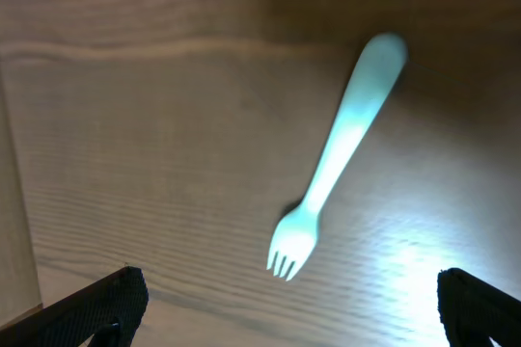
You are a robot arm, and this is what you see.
Q1. Side offset from my fingertips to the fork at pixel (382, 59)? Measure in centimeters. Round it. Return JSON. Use signs: + is right.
A1. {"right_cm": 5}

Q2. How far is the fork in front of your fingers, counting only the direction they point? Measure in centimeters. Round it. Return JSON.
A2. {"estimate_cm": 10}

Q3. In the end effector's frame, where vertically is the fork compared with the gripper's line of pointing? Measure in centimeters. Round it. Return JSON. Positive means up.
A3. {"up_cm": 5}

